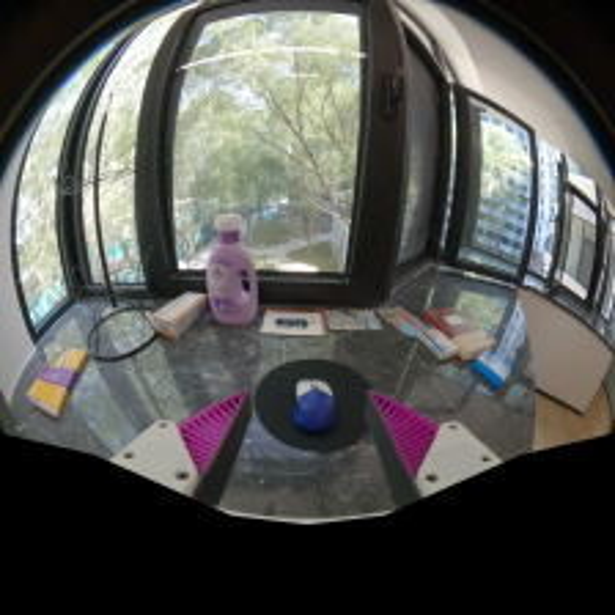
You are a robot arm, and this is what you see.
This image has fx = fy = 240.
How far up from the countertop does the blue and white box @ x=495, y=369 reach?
27 millimeters.
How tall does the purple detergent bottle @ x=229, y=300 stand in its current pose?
264 millimeters.
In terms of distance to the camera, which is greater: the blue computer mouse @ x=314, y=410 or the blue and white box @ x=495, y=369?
The blue and white box.
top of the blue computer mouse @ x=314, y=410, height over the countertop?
47 millimeters.
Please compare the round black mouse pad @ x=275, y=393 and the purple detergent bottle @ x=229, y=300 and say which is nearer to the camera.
The round black mouse pad.
